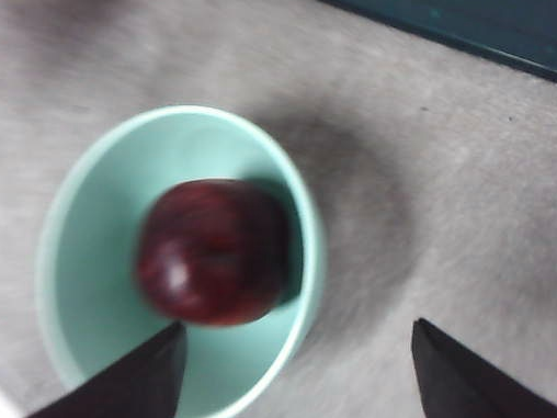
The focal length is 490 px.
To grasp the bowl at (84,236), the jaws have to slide left.
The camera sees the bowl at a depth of 20.1 centimetres.
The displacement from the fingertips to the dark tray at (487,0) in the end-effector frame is 7.7 centimetres right, 8.2 centimetres up and 11.6 centimetres forward.
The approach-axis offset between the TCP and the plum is 5.3 centimetres.
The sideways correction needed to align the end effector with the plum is 2.9 centimetres left.
